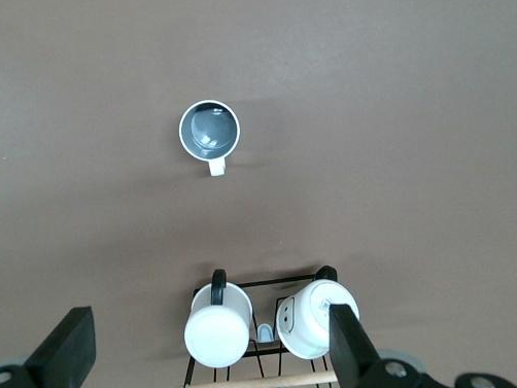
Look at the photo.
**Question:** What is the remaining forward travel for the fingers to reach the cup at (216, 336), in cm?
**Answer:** Roughly 33.7 cm ahead of the tips.

